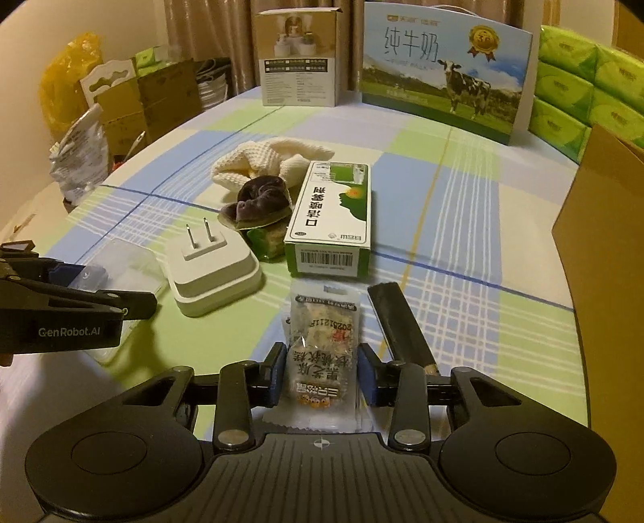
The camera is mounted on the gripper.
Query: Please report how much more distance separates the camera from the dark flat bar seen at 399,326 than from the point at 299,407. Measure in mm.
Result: about 47 mm
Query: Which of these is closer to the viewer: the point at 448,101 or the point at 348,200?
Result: the point at 348,200
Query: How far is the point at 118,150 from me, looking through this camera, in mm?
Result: about 889 mm
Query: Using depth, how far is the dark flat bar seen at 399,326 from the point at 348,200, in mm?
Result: about 99 mm
